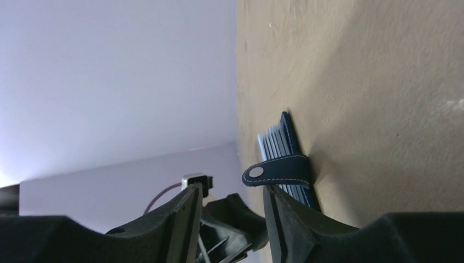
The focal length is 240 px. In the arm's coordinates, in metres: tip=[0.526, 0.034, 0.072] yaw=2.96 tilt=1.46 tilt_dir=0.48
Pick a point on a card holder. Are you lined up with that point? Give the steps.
Card holder: pixel (288, 137)
Going straight down, the gripper lands at: (322, 178)
Error right in the image ≈ -0.033 m
Error up in the image ≈ -0.027 m (measured parallel to the ground, though from here the point appears above the landing spot)
Image right, in the arm's axes = (cos(yaw), sin(yaw)) = (cos(2.96), sin(2.96)) = (-0.984, 0.181)
Image up, in the arm's axes = (-sin(yaw), cos(yaw)) = (-0.181, -0.984)
Move = error right × image right + error up × image up = -0.033 × (-0.984, 0.181) + (-0.027) × (-0.181, -0.984) = (0.037, 0.021) m
Goal = tip + move = (0.526, 0.034) + (0.037, 0.021) = (0.563, 0.055) m
Distance to move = √(0.037² + 0.021²) = 0.043 m
Lined up (within 0.02 m)? 0.043 ≥ 0.02, so no
